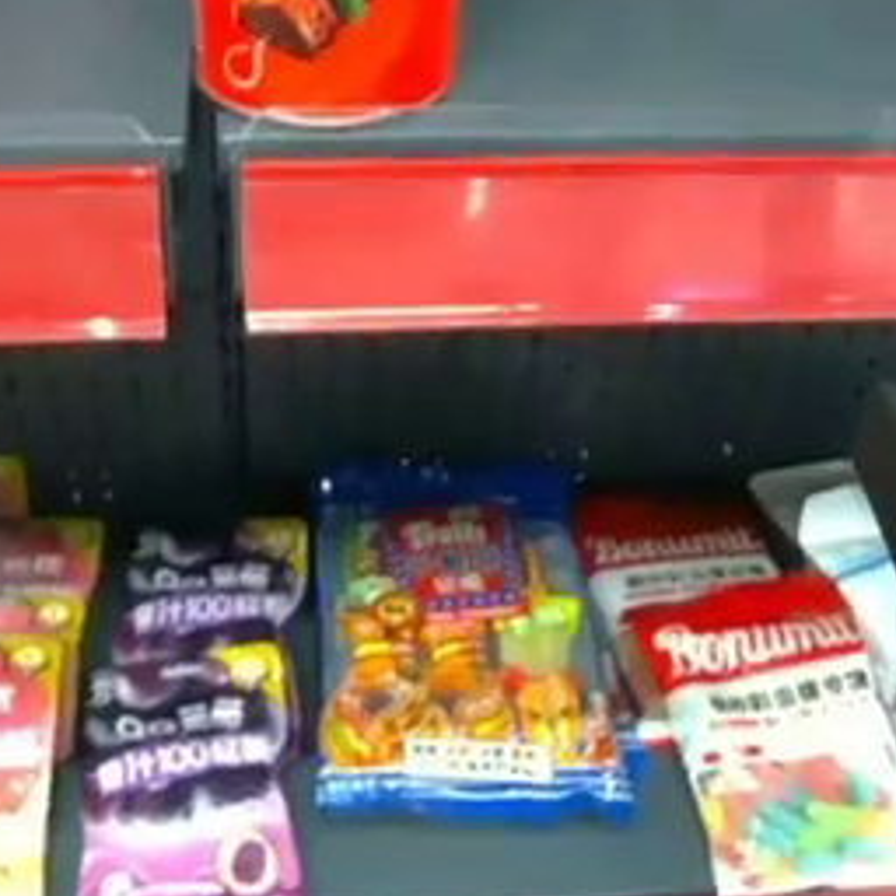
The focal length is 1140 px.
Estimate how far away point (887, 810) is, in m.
0.584
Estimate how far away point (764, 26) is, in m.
0.319
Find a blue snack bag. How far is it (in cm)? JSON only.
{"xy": [470, 712], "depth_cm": 59.7}
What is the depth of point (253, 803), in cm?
57.4
